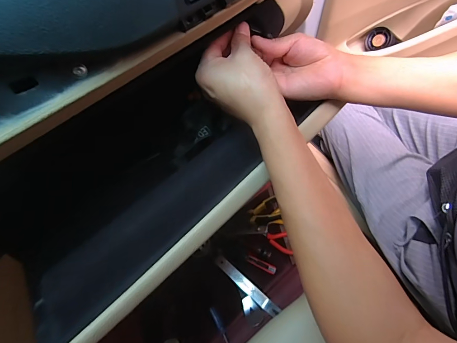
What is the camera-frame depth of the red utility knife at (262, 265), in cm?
63.2
